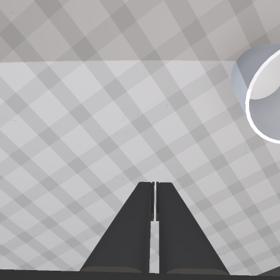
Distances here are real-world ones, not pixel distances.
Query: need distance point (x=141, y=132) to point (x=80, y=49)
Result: 117 millimeters
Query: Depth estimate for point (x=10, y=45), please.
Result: 264 millimeters
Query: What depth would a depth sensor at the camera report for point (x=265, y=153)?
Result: 315 millimeters
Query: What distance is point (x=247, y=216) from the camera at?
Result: 364 millimeters
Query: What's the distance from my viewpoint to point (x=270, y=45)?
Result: 212 millimeters
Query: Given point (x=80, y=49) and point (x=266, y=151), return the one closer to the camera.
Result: Point (x=80, y=49)
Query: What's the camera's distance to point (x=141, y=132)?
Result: 306 millimeters
